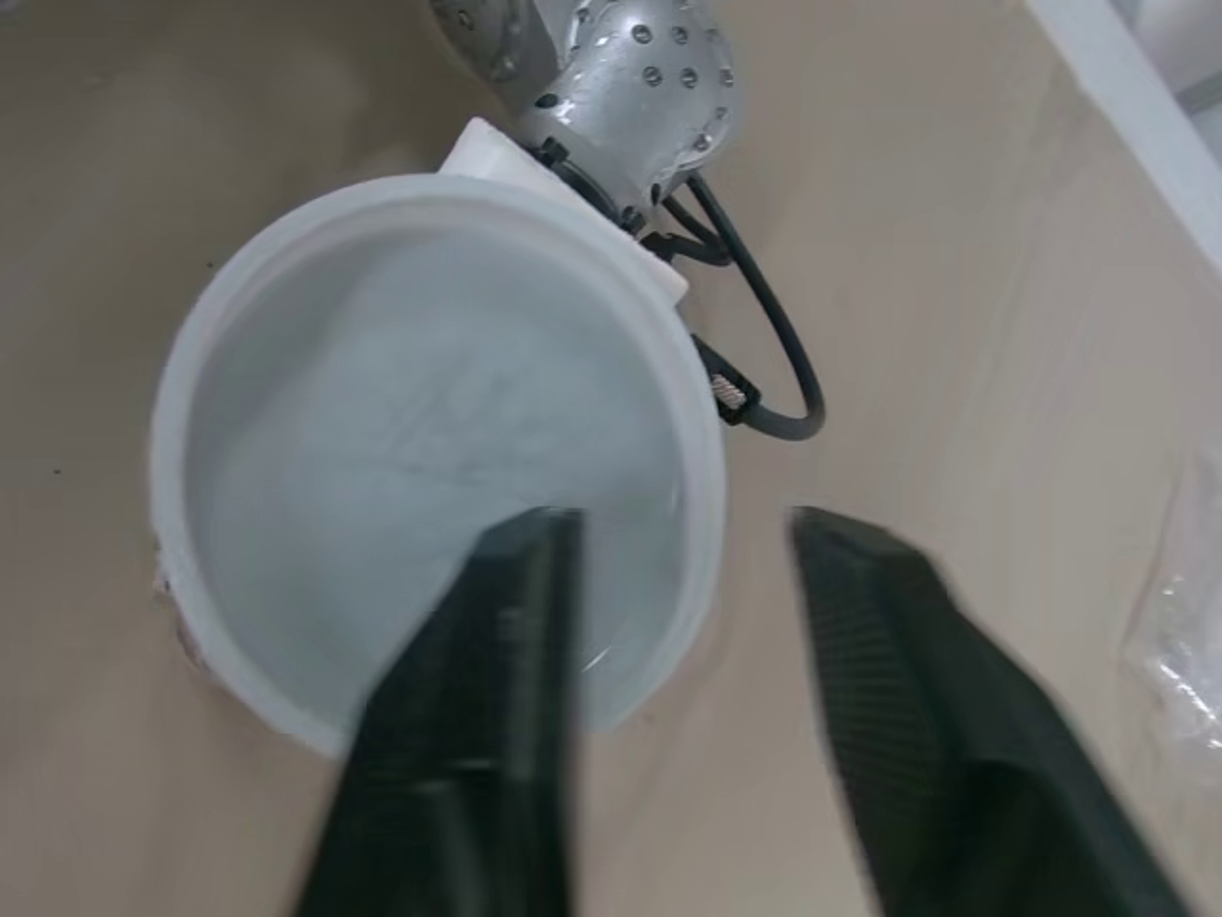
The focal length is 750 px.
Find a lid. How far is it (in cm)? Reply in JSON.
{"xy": [430, 430], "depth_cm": 10.4}
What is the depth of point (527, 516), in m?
0.09
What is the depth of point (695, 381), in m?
0.10
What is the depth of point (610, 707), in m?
0.10
